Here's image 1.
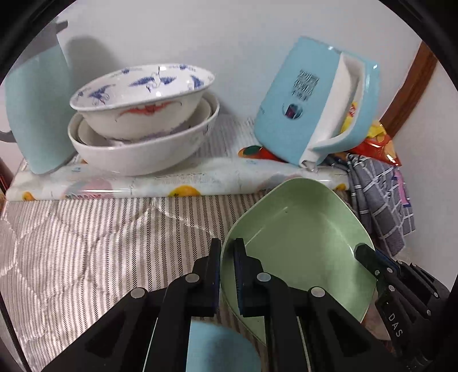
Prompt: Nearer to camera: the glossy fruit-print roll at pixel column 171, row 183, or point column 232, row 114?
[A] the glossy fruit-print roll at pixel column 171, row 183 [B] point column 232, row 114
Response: A

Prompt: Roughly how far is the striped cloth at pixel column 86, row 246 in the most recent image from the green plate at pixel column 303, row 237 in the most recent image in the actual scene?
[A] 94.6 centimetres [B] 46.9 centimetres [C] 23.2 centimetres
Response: C

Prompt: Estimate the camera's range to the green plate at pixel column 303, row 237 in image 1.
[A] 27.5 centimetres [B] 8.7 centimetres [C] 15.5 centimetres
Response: C

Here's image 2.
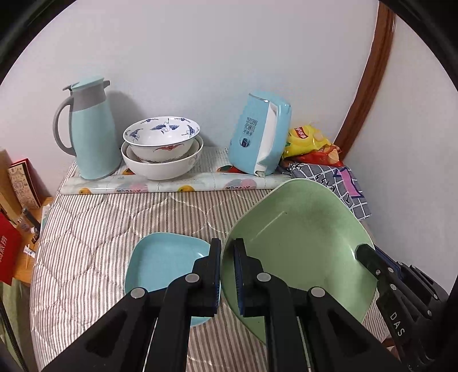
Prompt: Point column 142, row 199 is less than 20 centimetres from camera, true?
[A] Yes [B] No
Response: B

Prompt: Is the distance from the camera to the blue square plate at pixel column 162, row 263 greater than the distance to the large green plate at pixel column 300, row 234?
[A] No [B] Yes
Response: B

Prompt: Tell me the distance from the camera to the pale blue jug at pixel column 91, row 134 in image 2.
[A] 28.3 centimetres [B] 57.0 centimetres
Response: A

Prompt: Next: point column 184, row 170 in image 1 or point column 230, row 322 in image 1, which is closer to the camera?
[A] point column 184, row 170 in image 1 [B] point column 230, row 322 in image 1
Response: B

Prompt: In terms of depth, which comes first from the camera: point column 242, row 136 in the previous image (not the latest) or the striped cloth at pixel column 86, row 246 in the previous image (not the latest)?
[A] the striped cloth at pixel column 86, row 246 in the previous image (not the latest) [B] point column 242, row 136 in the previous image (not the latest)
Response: A

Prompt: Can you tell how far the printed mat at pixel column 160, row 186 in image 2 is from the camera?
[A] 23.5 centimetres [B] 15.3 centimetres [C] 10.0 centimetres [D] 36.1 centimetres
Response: D

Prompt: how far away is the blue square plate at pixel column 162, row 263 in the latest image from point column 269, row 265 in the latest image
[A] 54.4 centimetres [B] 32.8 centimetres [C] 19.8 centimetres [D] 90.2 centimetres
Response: C

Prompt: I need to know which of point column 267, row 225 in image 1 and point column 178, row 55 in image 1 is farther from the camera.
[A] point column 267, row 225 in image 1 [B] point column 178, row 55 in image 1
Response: B

